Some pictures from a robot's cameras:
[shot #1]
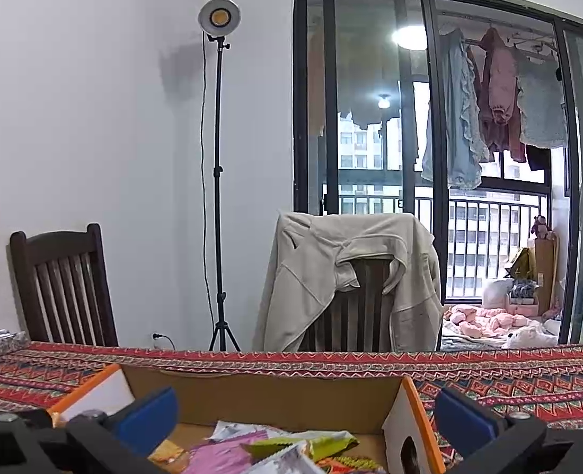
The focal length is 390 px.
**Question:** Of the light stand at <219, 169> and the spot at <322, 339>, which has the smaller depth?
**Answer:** The spot at <322, 339>

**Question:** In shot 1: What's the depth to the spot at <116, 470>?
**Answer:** 0.06 m

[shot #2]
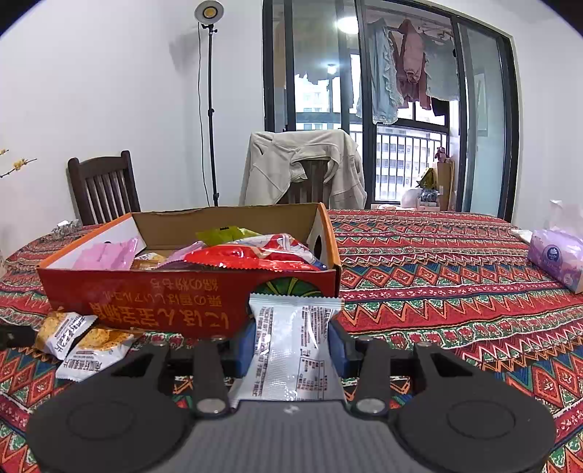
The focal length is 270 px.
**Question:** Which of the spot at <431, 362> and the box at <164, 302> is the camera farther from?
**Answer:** The box at <164, 302>

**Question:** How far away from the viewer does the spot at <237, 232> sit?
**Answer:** 0.27 m

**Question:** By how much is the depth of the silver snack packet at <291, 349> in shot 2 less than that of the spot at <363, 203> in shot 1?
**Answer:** 1.96 m

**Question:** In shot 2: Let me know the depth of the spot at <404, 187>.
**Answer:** 3.53 m

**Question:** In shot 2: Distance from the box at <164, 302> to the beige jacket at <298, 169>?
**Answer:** 1.01 m

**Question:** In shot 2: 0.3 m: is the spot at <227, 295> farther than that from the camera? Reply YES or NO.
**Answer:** NO

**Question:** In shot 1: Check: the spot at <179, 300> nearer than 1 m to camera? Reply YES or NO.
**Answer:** NO

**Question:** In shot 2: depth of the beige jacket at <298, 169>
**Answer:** 1.11 m

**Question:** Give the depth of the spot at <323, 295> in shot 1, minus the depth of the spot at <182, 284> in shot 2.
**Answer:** 0.95 m

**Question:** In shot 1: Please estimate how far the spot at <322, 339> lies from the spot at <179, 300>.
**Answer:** 0.97 m

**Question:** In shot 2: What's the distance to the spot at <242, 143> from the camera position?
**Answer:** 1.70 m

